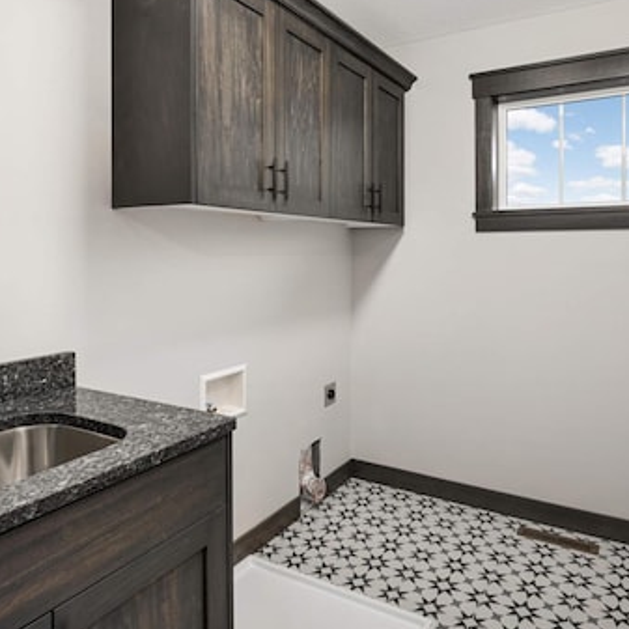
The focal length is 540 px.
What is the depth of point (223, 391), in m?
2.326
